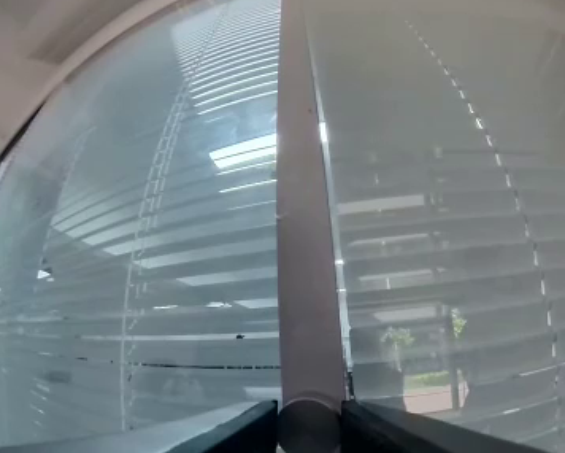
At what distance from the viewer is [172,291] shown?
0.19 meters

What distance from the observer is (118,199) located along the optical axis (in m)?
0.27

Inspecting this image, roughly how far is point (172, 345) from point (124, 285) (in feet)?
0.28

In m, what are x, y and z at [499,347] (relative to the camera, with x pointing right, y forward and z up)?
(0.139, 0.103, -0.070)

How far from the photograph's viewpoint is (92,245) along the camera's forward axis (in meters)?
0.25

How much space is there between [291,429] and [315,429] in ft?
0.04

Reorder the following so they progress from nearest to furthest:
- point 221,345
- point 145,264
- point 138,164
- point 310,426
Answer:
point 310,426, point 221,345, point 145,264, point 138,164

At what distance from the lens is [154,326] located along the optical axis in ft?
0.60

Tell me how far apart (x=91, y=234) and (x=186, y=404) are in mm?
236

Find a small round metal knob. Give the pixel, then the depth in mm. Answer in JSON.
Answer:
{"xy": [308, 426], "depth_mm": 81}

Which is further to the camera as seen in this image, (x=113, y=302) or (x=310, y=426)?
(x=113, y=302)

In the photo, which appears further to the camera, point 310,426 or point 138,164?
point 138,164

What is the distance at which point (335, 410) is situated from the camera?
0.268 feet

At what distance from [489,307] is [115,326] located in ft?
1.02

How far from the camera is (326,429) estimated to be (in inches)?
3.10

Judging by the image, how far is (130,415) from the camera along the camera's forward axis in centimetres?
15.0

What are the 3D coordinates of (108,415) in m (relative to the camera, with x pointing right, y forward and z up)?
(-0.171, 0.155, -0.162)

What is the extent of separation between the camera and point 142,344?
17.8cm
